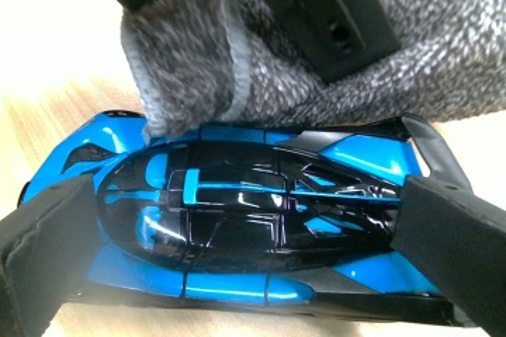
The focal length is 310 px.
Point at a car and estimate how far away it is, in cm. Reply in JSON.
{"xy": [248, 212], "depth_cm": 9.0}
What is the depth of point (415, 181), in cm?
7.4
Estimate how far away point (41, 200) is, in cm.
7.0
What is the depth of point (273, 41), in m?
0.089
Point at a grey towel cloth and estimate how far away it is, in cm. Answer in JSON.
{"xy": [252, 84], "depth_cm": 9.4}
